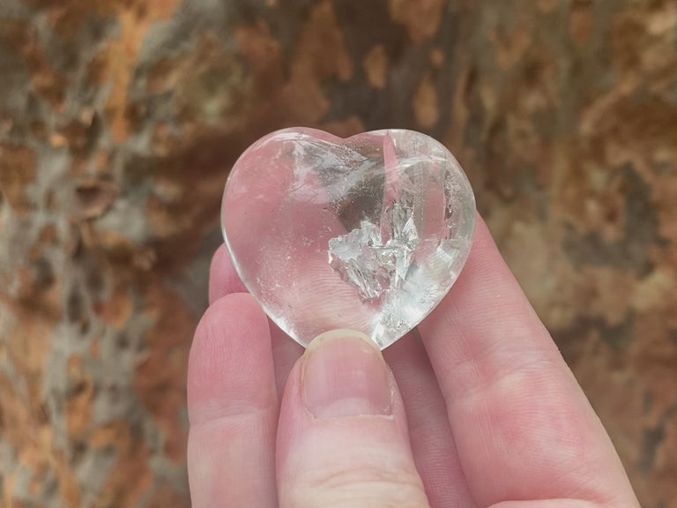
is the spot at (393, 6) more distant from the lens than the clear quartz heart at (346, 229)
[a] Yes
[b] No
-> [a] Yes
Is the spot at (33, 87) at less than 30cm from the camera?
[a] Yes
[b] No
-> [a] Yes
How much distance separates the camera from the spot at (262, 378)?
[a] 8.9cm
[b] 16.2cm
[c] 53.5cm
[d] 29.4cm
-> [b] 16.2cm
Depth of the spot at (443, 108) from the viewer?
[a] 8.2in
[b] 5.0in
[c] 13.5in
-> [a] 8.2in
